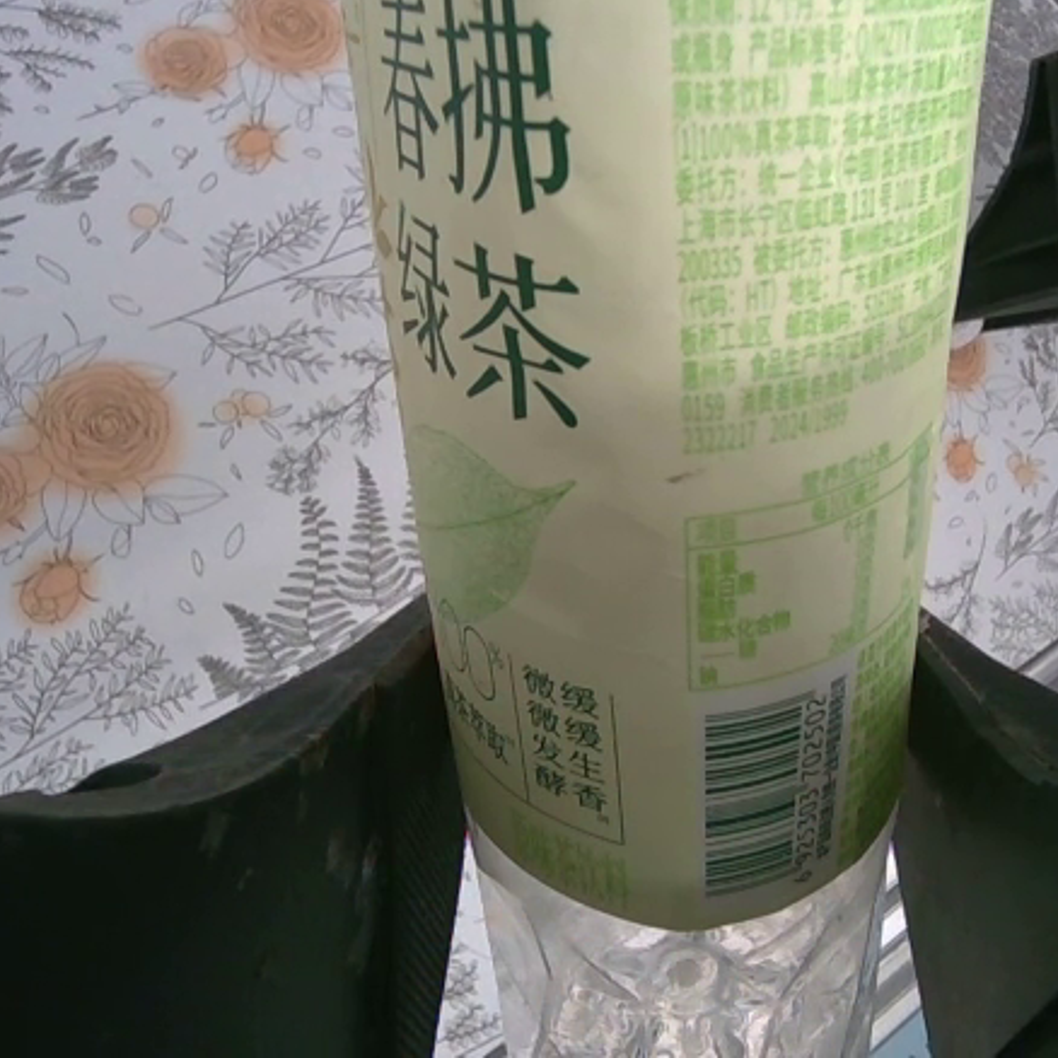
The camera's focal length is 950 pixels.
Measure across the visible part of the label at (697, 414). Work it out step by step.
True span ≈ 4.9 cm
Edge pixels: (402, 414), (938, 414)
Span in pixels = 938 - 402 = 536 px
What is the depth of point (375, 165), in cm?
7.7
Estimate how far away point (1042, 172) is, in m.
0.384
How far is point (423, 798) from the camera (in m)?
0.112
